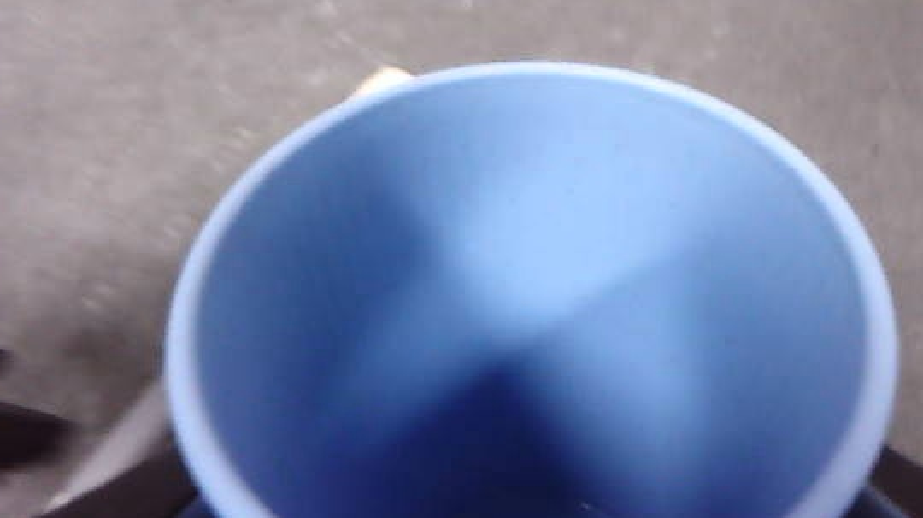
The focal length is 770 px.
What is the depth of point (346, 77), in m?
0.501
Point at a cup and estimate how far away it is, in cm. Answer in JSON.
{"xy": [537, 327], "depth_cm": 13.6}
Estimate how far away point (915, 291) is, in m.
0.369
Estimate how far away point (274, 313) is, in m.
0.098
